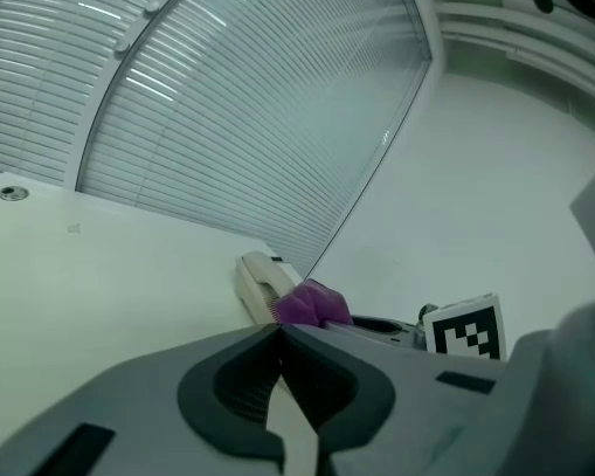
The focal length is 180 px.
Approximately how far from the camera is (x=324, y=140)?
2.155 feet

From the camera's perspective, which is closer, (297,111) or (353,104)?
(297,111)

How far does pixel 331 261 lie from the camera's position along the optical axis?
1050 mm

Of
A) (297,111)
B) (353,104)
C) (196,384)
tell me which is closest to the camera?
(196,384)

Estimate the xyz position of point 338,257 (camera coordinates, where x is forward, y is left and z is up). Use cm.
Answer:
(103.2, -24.2, -11.7)

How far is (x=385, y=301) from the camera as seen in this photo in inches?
34.29

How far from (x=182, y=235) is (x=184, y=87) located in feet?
1.239

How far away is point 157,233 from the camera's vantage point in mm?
330

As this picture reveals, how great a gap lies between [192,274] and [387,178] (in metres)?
1.052

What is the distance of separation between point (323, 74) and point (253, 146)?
0.375 m

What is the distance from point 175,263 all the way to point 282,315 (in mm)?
243

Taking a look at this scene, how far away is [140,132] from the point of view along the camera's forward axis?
293 millimetres

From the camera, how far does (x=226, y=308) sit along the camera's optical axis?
11.58 inches

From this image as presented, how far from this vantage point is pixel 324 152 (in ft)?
2.262

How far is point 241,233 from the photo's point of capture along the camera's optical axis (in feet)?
2.124

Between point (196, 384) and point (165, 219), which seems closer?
point (196, 384)

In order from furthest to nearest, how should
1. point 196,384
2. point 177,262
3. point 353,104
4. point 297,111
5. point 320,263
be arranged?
point 320,263 > point 353,104 > point 297,111 > point 177,262 > point 196,384

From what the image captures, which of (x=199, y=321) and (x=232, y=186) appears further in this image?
(x=232, y=186)

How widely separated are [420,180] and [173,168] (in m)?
1.122

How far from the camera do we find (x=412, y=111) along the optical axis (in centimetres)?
90.0

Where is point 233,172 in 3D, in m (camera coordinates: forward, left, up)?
(0.507, 0.197, 0.205)

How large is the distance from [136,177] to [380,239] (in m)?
1.064

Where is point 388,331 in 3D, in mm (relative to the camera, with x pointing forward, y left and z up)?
(194, -114, -115)
